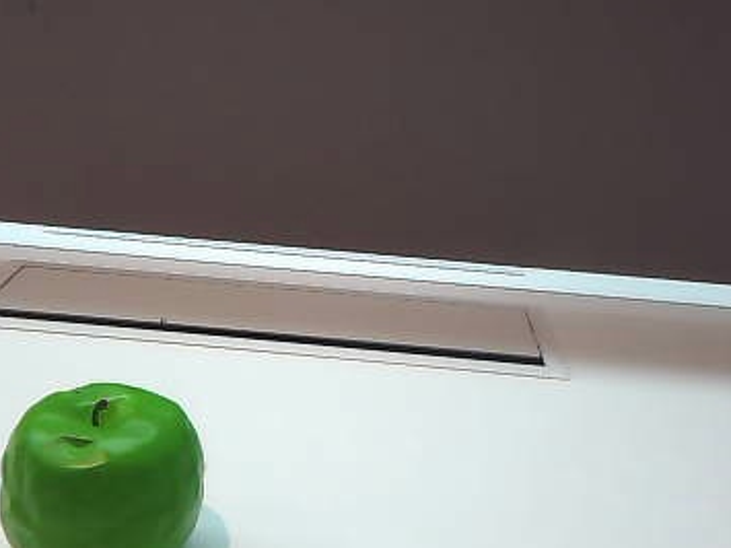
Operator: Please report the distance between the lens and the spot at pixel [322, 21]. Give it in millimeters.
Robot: roughly 653mm
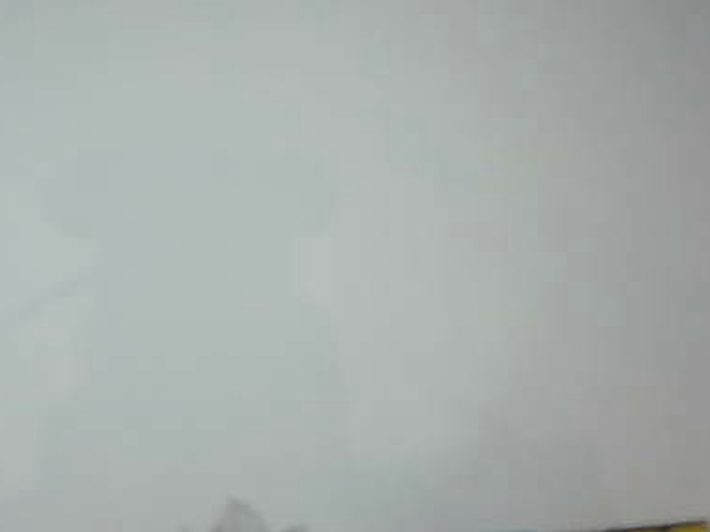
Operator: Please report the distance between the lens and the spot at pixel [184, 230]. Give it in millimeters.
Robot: roughly 248mm
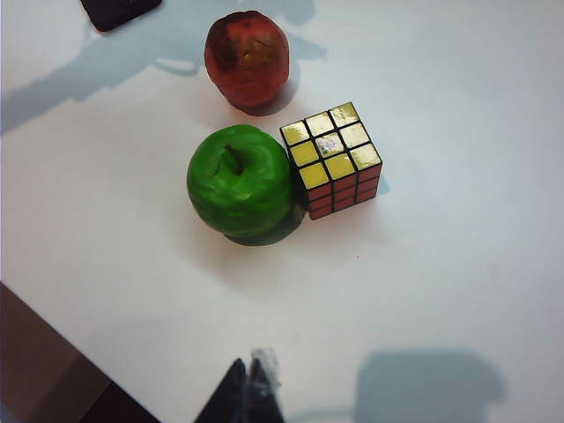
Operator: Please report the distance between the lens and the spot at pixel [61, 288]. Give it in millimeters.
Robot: roughly 327mm
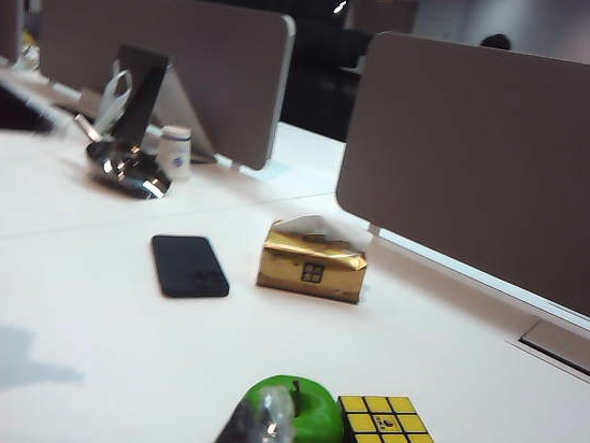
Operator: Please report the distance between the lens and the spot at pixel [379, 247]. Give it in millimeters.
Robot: roughly 843mm
